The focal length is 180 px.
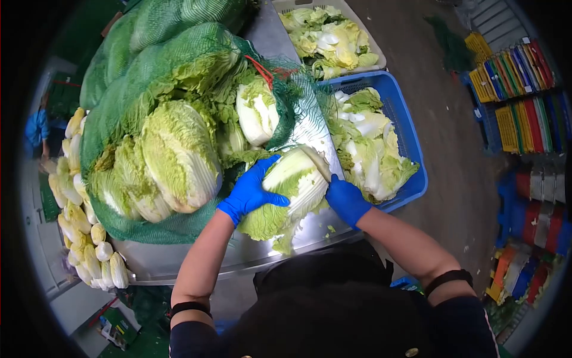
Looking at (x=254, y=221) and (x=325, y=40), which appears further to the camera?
(x=325, y=40)

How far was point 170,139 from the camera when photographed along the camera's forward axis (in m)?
0.251

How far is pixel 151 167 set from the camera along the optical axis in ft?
0.859

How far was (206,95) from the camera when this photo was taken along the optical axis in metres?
0.331

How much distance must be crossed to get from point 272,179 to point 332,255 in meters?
0.215

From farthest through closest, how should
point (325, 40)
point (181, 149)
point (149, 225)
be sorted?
1. point (325, 40)
2. point (149, 225)
3. point (181, 149)

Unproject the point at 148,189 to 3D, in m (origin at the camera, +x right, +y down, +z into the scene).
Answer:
(-0.317, 0.018, 0.282)

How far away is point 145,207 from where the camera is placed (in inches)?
11.31

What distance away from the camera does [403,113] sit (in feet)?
2.410

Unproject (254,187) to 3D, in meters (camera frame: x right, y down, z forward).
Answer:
(-0.089, 0.013, 0.338)

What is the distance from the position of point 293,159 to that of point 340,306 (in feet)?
0.924

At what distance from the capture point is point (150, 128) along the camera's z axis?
23.7 cm

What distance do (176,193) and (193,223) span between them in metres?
0.151

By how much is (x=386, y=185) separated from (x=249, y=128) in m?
0.653

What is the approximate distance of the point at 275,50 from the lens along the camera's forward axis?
1.479 feet

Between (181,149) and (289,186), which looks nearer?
(181,149)

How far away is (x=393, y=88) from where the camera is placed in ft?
2.346

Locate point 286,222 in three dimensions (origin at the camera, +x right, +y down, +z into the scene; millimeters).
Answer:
(-32, 88, 382)

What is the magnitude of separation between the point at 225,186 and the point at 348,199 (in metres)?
0.296

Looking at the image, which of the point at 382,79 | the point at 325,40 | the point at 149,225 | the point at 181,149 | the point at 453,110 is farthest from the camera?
the point at 453,110

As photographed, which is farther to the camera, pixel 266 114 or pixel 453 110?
pixel 453 110

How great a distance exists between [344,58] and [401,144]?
507 mm

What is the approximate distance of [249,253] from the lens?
1.611 ft
